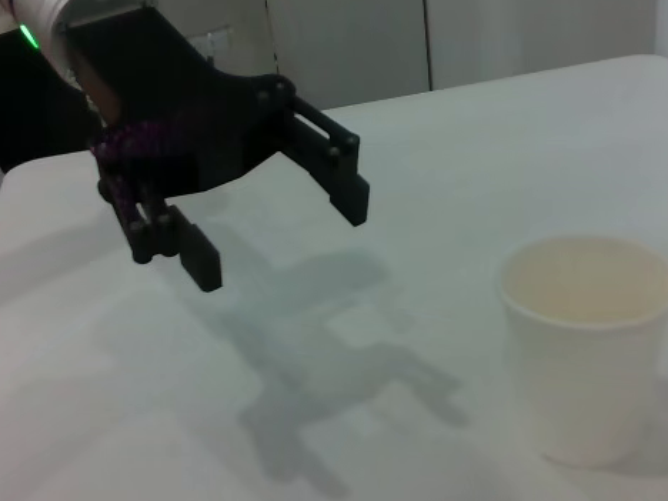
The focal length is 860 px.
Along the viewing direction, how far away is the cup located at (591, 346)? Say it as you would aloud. thirty-three centimetres
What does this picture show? It shows a black two-fingered robot gripper hovering over a white table with a pale cup on it.
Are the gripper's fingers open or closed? The fingers are open, with a clear gap between them.
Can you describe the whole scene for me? A black robotic gripper with two fingers reaches in from the upper left over a smooth white surface, casting a grey shadow below it. A plain off-white cup stands at the right. Pale grey panels with dark seams are visible in the background.
